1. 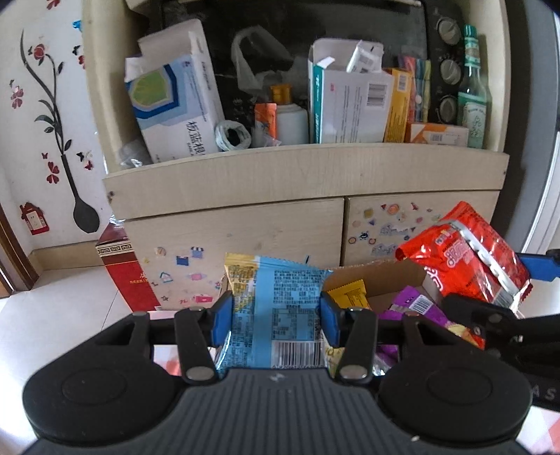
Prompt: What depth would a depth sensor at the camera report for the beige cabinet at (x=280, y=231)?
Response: 29.8 cm

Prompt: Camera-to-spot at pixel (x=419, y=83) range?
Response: 27.5 cm

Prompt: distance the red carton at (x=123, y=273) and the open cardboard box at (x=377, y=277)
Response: 54.1 cm

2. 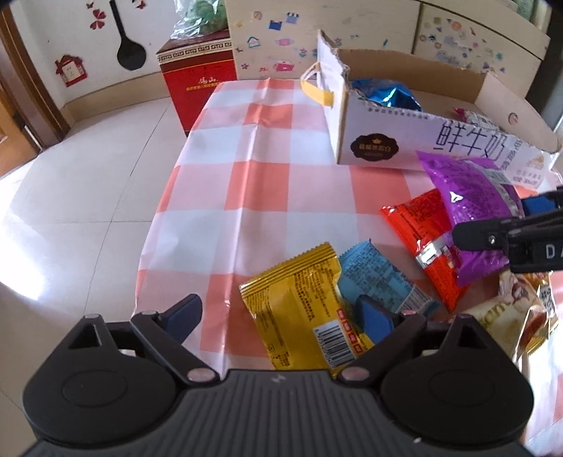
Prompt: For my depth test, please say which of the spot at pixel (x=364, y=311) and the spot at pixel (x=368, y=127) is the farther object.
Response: the spot at pixel (x=368, y=127)

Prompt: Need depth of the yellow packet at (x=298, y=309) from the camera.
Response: 13.8 cm

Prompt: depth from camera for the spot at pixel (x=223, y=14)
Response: 41.8 cm

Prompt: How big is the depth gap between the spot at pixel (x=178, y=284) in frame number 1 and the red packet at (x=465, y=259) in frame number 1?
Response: 21.4 cm

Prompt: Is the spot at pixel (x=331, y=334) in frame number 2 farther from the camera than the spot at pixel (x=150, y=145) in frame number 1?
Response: no

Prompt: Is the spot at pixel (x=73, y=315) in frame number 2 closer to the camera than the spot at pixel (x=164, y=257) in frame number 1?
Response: no

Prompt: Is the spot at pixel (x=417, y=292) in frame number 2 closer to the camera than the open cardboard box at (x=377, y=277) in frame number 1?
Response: yes

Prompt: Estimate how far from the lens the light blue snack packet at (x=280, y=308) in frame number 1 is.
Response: 14.0 cm

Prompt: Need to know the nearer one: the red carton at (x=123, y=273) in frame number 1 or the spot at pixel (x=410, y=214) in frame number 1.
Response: the spot at pixel (x=410, y=214) in frame number 1

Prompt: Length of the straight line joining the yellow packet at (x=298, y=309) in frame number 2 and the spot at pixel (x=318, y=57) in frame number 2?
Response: 29.9 cm

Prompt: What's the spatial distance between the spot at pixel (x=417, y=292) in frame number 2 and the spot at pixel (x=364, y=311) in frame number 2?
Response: 5.8 cm

